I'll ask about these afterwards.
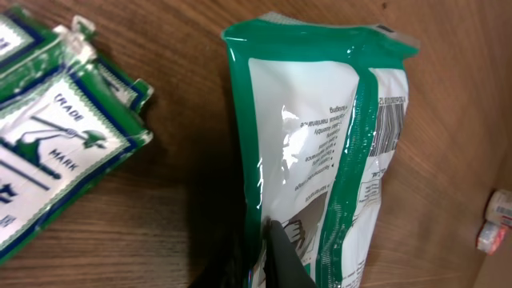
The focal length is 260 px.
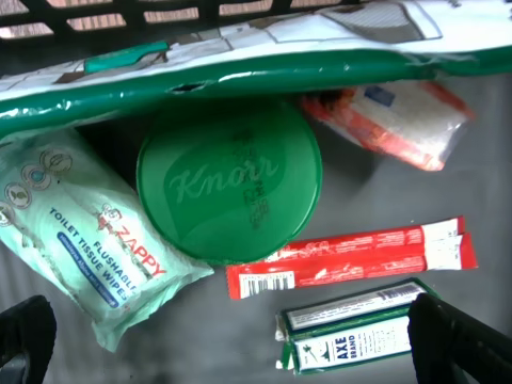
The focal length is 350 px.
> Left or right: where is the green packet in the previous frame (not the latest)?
Left
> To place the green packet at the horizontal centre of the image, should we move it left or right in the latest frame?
Left
